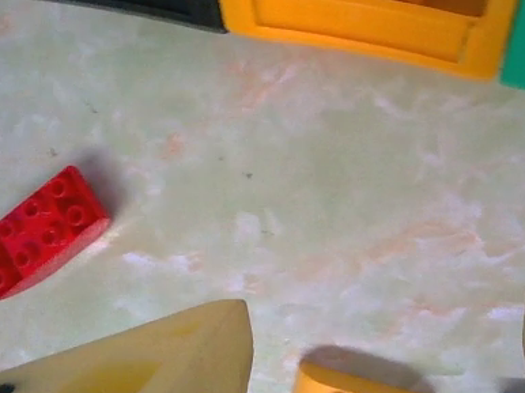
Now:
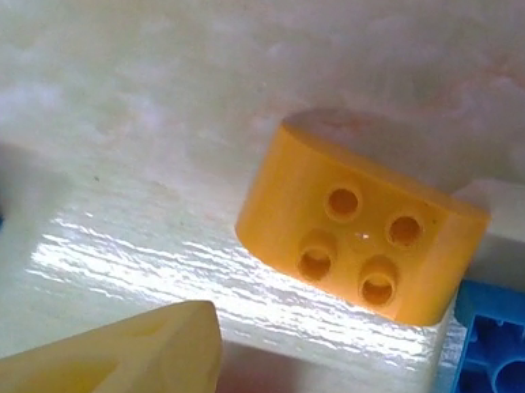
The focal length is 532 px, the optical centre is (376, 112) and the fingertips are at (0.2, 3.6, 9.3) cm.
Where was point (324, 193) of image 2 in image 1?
out of view
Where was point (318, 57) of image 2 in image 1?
[315, 318]
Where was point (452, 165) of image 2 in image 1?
[406, 370]
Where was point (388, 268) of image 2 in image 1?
out of view
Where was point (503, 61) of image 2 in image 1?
[422, 300]
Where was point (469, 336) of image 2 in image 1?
out of view
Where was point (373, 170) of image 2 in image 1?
[357, 383]
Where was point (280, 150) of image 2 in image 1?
[301, 379]
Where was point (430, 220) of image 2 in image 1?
out of view
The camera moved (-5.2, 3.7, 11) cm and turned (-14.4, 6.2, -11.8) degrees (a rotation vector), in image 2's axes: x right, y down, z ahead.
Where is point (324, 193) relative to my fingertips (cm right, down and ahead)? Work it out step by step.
In image 1: out of view, so can't triangulate
Depth by eye ~ 12.8 cm
Right of the camera = (x - centre x) * depth / focal length = (324 - 376) * 12.8 / 532 = -1.3 cm
Down from the camera = (y - centre y) * depth / focal length = (193 - 112) * 12.8 / 532 = 1.9 cm
Offset = (right, down, depth) - fingertips = (-1.3, 1.9, 12.8) - (0.2, 3.6, 9.3) = (-1.5, -1.7, 3.5) cm
Is that point where the fingertips would close? no
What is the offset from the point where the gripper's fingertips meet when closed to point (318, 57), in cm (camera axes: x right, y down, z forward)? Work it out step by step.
In image 1: (315, 318)
Lens distortion: small
With the camera's turn undone = (315, 318) rotated by (14.4, -6.2, 11.8) degrees = (235, 157)
Shift in y = 157 - 57 = 100 px
Pixels from centre = 157 - 112 = 45 px
Depth = (focal length * move down - pixels from centre * move ahead) / shift = (532 * 3.7 - 45 * 11) / 100 = (1968.4 - 495) / 100 = 1473.4 / 100 = 14.7 cm
Right of the camera = (x - centre x) * depth / focal length = (318 - 376) * 14.7 / 532 = -1.6 cm
Down from the camera = (y - centre y) * depth / focal length = (57 - 112) * 14.7 / 532 = -1.5 cm
Offset = (right, down, depth) - fingertips = (-1.6, -1.5, 14.7) - (0.2, 3.6, 9.3) = (-1.8, -5.1, 5.4) cm
Is that point where the fingertips would close? no
